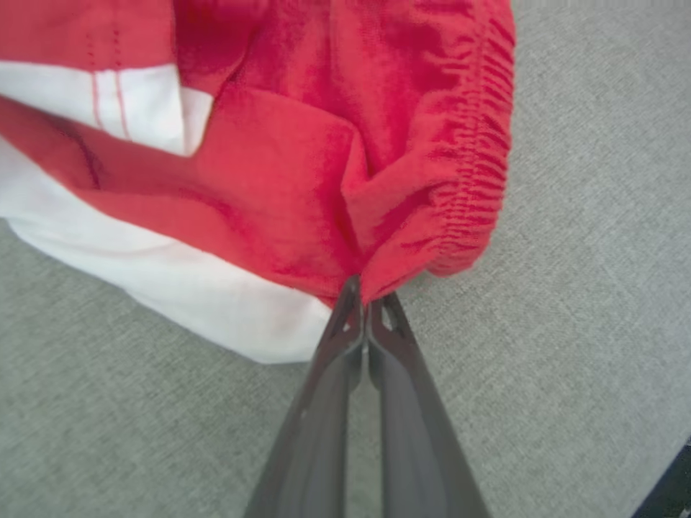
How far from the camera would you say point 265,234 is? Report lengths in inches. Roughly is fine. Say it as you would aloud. four inches
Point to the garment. 305,180
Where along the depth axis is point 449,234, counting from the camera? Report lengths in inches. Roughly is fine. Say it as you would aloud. three inches
